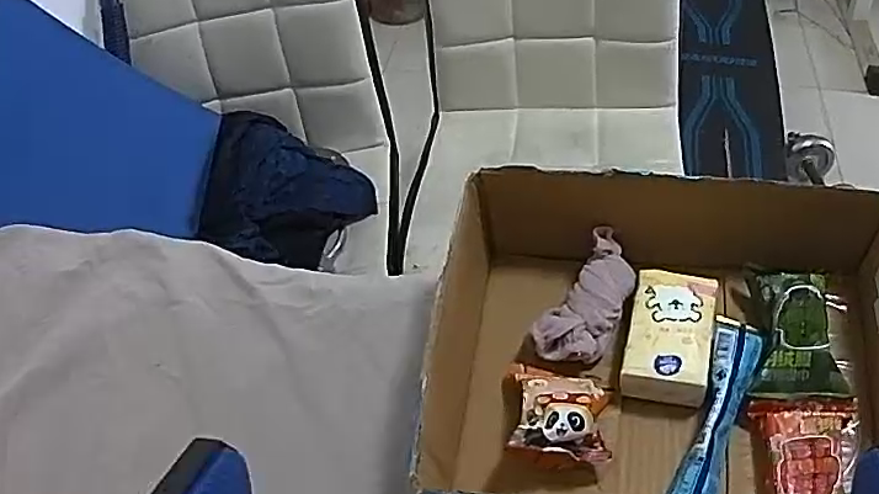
less depth (the blue mat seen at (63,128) vs the green packet seen at (798,332)): green packet
direct distance the blue sachet strip seen at (712,418)–the red packet seen at (808,455) (centimetres): 8
gripper opening for the yellow tissue pack (centimetres): 6
object length the yellow tissue pack (centimetres): 10
the panda snack bag depth (centimetres): 50
